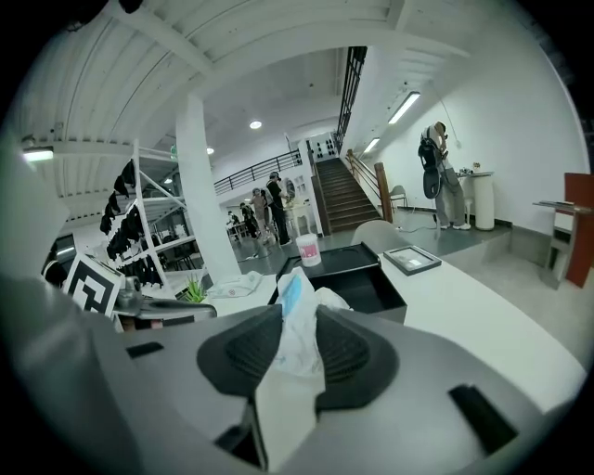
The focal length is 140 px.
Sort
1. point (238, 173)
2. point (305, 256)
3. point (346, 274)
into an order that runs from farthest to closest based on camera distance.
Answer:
point (238, 173) > point (305, 256) > point (346, 274)

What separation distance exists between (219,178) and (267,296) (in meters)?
7.192

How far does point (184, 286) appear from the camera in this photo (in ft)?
3.447

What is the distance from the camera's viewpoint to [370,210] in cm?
324.8

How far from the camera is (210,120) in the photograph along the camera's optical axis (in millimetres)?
3789

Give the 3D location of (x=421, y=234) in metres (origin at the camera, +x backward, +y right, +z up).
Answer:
(-1.852, 1.977, 0.061)

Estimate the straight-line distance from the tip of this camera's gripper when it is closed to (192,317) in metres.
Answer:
0.142

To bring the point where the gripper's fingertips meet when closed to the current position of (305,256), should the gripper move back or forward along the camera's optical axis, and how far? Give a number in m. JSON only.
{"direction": "forward", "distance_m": 0.250}

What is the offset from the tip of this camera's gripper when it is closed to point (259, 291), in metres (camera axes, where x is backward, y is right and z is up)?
(-0.326, -0.126, -0.123)

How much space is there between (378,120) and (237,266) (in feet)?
14.567

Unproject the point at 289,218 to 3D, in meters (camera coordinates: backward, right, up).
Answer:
(-3.263, -0.255, 0.460)

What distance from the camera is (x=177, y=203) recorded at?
1161mm

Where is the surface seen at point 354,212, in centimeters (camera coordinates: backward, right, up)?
(-334.7, 135.5, 62.9)

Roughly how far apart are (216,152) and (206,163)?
5.984 meters

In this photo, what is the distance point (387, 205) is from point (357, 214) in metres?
0.773

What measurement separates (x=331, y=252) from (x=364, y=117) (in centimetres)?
394.4

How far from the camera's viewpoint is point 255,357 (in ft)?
0.249

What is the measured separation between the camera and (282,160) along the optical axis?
5397mm

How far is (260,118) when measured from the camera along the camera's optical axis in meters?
4.418

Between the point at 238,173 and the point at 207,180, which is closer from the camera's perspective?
the point at 207,180

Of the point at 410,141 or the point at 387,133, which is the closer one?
the point at 410,141

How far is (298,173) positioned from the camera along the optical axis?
476.8cm

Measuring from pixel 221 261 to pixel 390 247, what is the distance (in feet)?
4.918

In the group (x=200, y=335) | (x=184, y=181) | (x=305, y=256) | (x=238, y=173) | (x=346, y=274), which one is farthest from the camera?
(x=238, y=173)

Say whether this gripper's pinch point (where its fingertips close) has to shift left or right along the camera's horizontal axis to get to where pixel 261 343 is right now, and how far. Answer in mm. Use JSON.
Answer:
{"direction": "left", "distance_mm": 20}

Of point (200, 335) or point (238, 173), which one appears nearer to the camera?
point (200, 335)

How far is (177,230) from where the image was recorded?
13.488 ft
